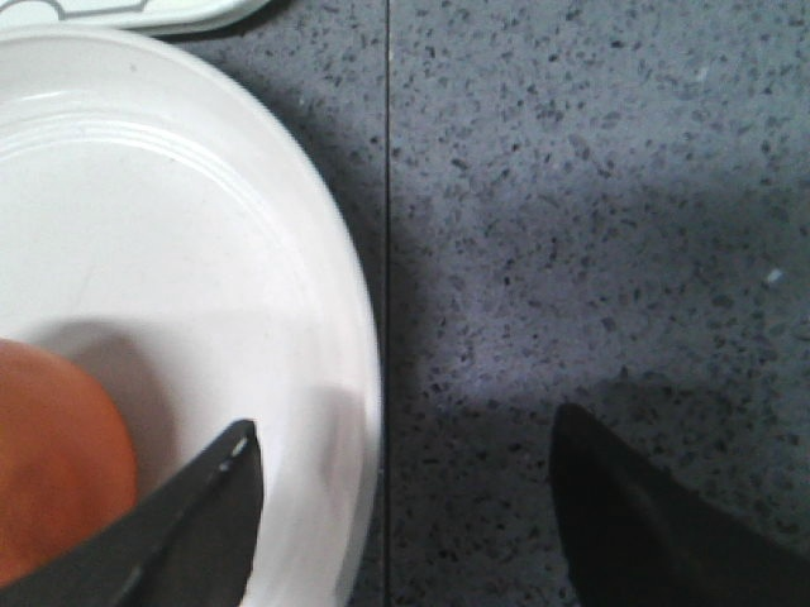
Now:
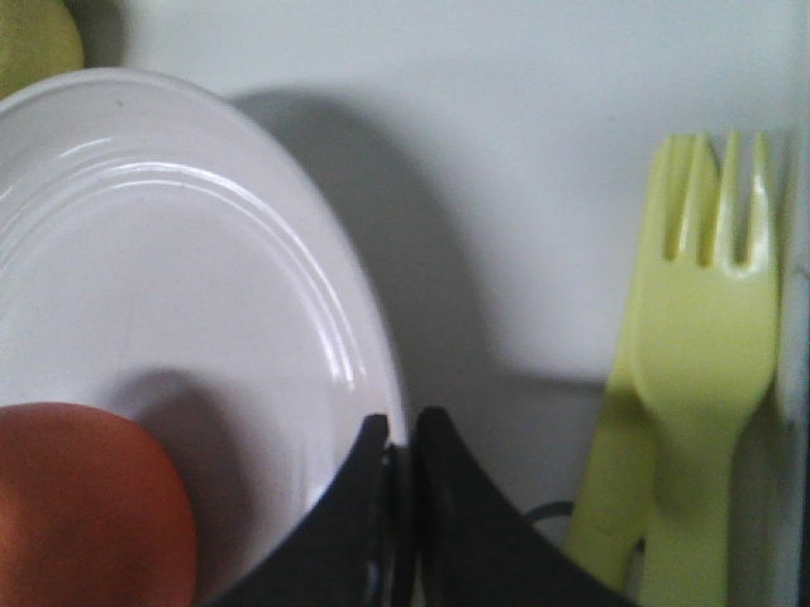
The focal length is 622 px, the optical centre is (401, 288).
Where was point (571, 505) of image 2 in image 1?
out of view
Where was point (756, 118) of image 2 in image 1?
out of view
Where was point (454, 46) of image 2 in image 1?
out of view
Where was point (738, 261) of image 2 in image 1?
out of view
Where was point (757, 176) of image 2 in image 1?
out of view
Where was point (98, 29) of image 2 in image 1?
out of view
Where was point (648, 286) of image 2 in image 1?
out of view
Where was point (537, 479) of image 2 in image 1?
out of view
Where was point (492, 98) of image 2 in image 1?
out of view
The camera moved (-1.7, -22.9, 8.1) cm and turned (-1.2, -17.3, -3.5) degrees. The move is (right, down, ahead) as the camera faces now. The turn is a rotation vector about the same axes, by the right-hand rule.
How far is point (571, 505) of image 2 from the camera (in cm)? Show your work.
Same point in image 1: out of view, so can't triangulate
Depth ≈ 12.6 cm
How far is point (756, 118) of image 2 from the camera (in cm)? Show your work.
Same point in image 1: out of view, so can't triangulate
Depth ≈ 12.1 cm
